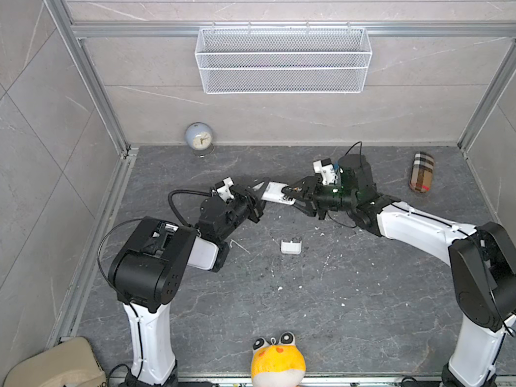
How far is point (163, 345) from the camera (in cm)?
62.4
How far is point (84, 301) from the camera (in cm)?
90.1
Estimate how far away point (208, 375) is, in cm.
79.8
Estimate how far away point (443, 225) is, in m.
0.576
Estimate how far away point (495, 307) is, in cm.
49.0
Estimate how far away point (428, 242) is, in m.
0.586
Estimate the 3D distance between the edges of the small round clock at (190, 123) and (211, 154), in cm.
12.0
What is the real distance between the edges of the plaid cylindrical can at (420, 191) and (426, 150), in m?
0.153
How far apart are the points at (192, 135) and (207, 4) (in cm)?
41.2
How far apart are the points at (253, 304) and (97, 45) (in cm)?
81.0
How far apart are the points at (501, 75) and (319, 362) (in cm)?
93.0
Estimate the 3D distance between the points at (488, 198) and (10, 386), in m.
1.351
